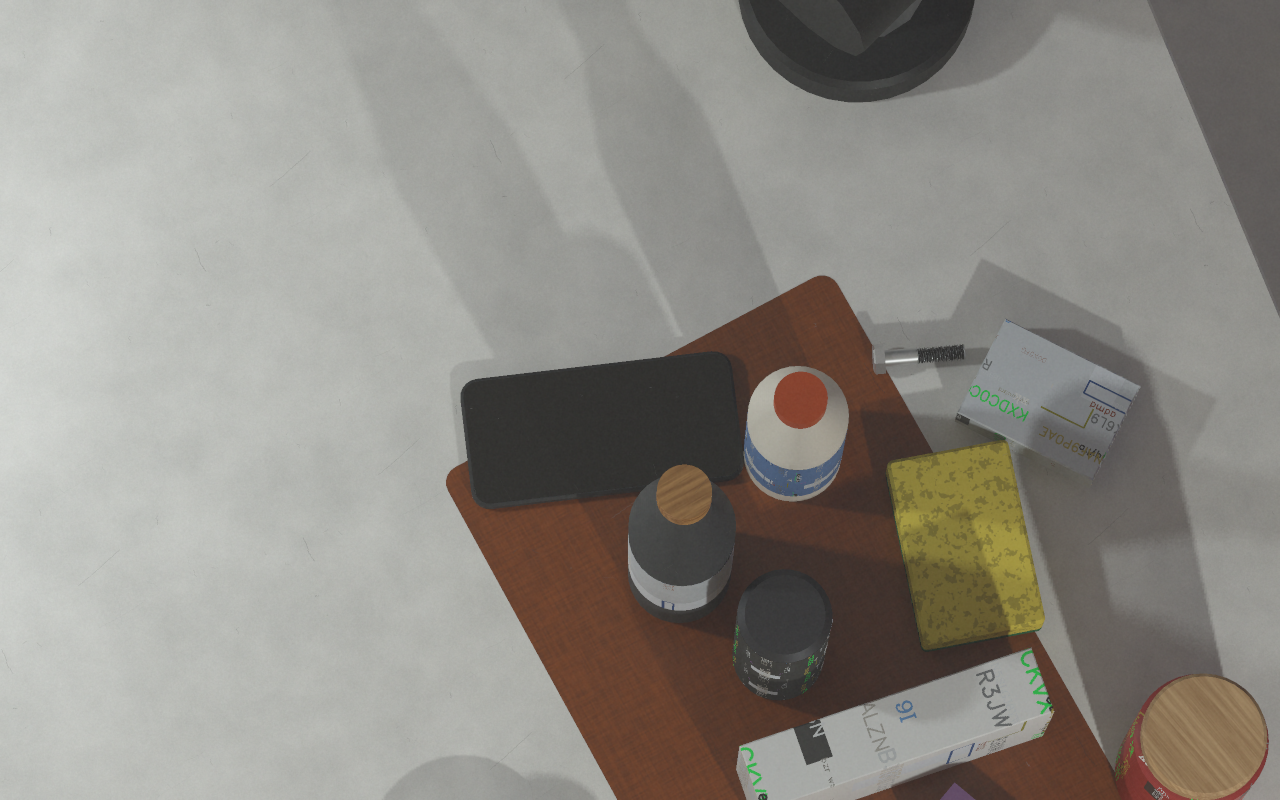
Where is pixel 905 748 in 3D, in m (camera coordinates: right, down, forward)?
(0.149, 0.196, 3.090)

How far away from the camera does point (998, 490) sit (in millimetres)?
3185

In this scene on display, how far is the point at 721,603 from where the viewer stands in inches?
125.84

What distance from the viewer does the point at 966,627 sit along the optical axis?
316.7 centimetres

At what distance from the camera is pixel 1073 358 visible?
320.3cm

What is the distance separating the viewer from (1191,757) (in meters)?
3.03

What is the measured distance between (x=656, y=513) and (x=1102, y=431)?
0.32 meters

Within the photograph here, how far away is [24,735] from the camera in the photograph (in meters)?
3.18

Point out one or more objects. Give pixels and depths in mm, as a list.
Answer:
- bottle (681,545): 3029 mm
- can (781,634): 3056 mm

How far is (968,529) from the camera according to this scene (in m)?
3.18

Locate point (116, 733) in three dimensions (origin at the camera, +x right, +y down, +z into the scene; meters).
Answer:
(-0.302, 0.193, 3.178)

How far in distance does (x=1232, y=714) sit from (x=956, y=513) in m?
0.23

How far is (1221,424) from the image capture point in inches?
126.82

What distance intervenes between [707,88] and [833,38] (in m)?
0.13

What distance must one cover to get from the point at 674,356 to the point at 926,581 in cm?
20.1
